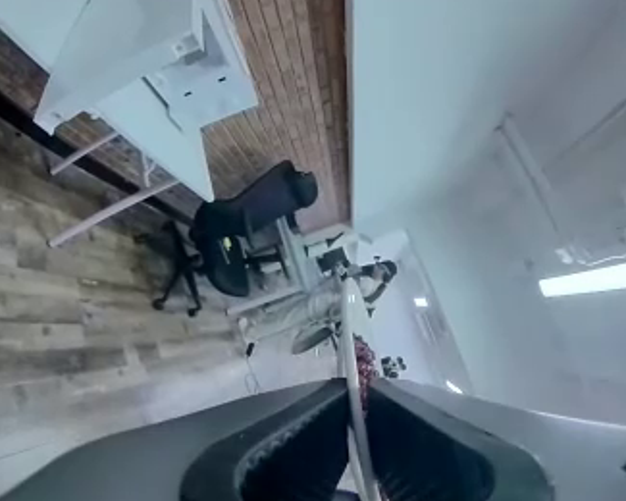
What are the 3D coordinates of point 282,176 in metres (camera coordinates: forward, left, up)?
(1.712, 0.189, 0.441)

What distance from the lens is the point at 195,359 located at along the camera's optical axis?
74.27 inches

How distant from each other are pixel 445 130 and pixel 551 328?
2.323m

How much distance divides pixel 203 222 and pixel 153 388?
3.104ft

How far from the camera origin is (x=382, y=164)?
1999 millimetres

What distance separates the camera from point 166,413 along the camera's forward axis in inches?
56.33

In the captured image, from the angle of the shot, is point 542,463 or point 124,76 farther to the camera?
point 124,76

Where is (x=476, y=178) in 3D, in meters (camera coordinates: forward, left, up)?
(2.549, -1.612, 0.717)

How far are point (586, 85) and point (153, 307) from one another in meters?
3.129

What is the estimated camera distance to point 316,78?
128.6cm

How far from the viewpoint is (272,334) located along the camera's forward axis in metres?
2.686

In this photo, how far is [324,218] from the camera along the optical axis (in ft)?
10.567

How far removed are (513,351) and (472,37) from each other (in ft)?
10.460

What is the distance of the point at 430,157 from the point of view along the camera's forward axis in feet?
6.517

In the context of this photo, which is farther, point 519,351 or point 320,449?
point 519,351

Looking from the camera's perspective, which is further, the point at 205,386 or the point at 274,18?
the point at 205,386

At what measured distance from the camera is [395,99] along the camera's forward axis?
1335 millimetres

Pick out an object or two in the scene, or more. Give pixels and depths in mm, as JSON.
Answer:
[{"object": "plate", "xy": [357, 403], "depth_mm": 99}]
